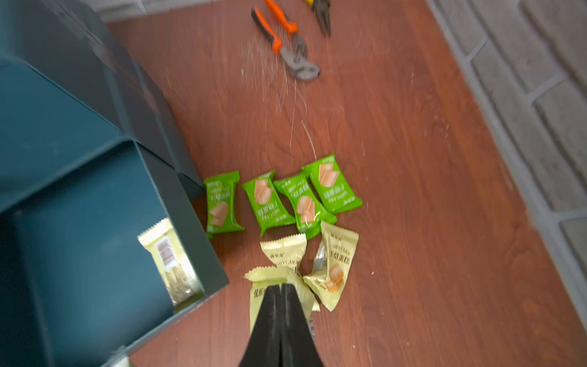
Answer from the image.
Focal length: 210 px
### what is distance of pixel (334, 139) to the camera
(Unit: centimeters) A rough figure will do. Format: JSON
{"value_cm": 31}

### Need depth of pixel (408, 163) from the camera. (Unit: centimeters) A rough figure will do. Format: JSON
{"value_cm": 30}

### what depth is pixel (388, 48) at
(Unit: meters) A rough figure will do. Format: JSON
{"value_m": 0.36}

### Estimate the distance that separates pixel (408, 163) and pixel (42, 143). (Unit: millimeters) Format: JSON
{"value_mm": 367}

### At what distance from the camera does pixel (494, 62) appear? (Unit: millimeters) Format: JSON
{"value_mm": 317}

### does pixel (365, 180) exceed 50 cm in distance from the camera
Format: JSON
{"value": false}

